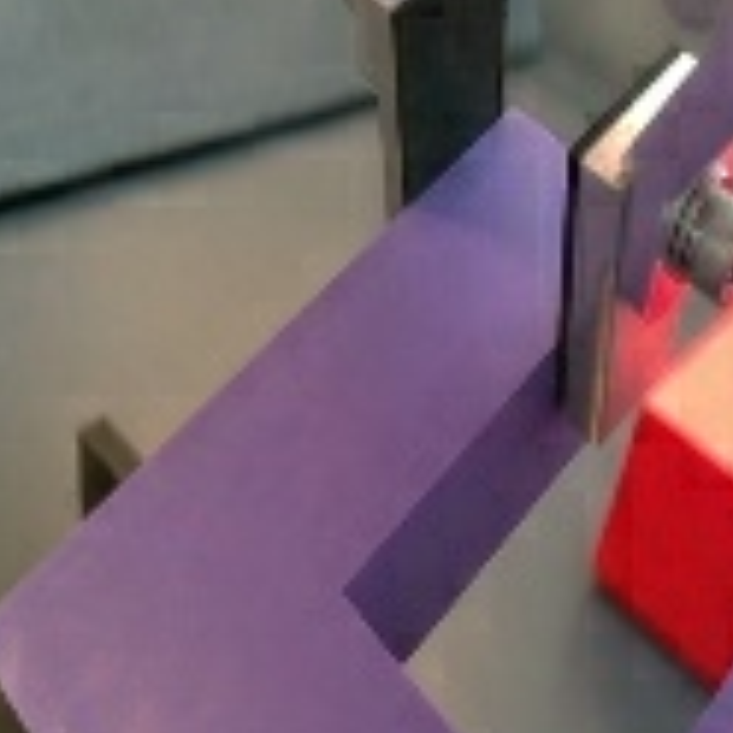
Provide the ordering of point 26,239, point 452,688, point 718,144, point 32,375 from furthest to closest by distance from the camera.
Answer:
point 26,239 → point 32,375 → point 452,688 → point 718,144

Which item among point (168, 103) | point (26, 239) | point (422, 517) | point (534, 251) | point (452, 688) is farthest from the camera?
point (168, 103)

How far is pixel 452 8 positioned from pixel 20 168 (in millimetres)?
221

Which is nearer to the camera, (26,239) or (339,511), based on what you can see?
(339,511)

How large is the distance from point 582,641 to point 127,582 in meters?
0.15

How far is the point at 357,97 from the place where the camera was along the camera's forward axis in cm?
47.7

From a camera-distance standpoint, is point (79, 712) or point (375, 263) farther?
point (375, 263)

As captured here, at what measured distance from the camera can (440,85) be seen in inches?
7.76

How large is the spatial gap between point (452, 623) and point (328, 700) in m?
0.11

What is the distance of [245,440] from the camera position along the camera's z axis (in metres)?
0.18

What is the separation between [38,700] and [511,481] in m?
0.10

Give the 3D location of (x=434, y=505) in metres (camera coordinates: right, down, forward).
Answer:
(0.013, 0.020, 0.174)

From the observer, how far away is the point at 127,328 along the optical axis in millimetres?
327

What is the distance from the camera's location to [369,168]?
0.44 metres

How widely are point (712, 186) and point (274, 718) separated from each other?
0.333 ft

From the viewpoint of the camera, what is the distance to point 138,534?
6.81 inches

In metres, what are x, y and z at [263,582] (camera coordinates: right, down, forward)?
(-0.018, 0.029, 0.165)

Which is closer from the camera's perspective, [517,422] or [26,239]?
[517,422]

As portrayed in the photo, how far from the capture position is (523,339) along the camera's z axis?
0.18 meters

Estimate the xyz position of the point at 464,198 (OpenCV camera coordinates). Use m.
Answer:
(0.022, -0.028, 0.206)

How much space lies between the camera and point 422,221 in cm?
20.3

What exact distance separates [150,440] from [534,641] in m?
0.13

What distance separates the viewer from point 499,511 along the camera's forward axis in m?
0.19
